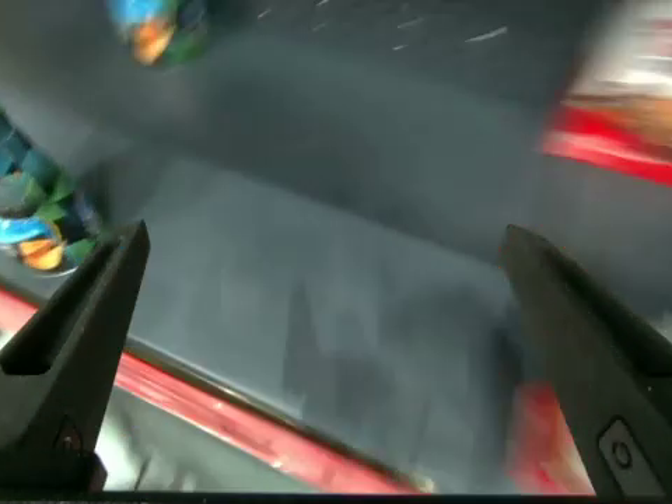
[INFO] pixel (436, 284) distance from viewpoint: 316 mm
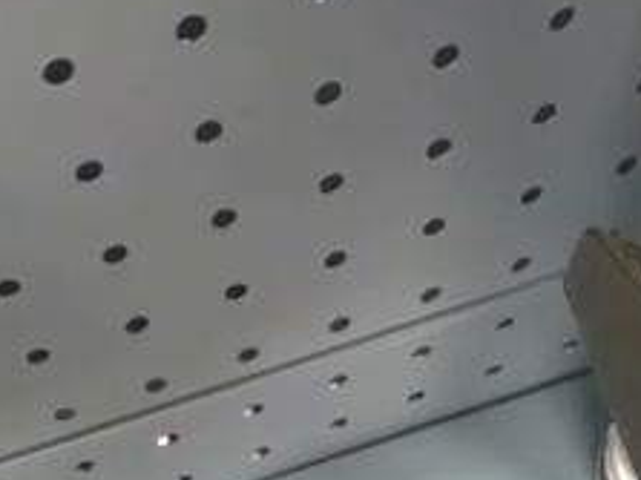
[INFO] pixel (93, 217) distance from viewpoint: 193 mm
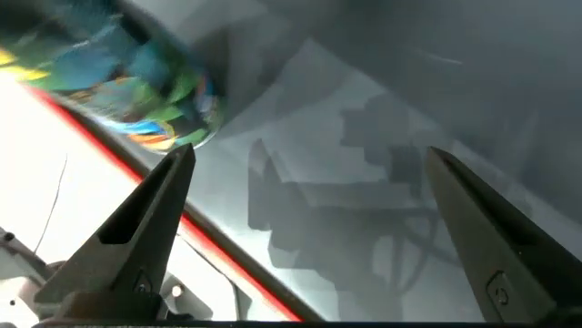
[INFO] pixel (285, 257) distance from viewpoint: 203 mm
